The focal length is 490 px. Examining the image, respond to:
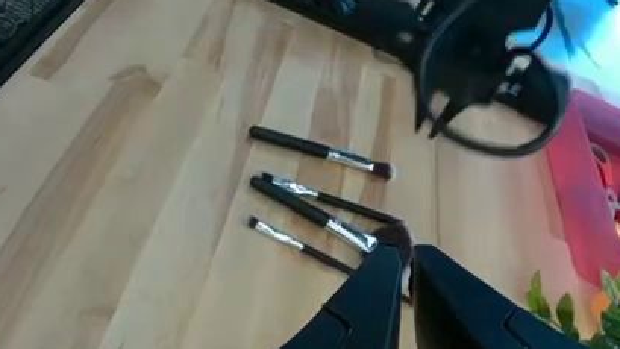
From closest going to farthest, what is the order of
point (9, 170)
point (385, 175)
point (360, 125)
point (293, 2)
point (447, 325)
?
point (447, 325), point (9, 170), point (385, 175), point (360, 125), point (293, 2)

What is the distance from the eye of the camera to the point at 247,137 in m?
0.45

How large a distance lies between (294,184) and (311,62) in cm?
17.8

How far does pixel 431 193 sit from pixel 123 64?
0.31 metres

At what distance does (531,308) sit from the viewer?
0.34 m

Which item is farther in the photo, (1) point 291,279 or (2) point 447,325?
(1) point 291,279

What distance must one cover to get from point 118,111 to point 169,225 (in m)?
0.11

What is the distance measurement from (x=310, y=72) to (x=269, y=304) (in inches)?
10.77

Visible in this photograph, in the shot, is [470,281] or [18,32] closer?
[470,281]

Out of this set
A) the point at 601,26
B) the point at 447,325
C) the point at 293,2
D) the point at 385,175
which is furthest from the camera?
the point at 601,26

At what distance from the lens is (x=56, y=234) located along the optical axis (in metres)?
0.34

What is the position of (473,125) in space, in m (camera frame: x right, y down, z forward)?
(0.200, -0.060, 0.587)

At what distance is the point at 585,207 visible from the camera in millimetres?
507

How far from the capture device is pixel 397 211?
45.6 centimetres

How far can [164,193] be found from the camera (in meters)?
0.39

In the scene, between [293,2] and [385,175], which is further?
[293,2]

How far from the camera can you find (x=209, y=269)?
359 millimetres

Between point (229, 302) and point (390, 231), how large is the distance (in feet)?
0.52

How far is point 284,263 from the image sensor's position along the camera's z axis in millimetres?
381

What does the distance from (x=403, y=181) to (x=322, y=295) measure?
161mm

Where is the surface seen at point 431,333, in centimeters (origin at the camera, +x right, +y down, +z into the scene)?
(2.2, 2.8, 8.6)

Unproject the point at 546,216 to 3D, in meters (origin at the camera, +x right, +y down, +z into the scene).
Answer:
(0.266, 0.047, 0.528)

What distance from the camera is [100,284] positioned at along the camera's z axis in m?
0.33
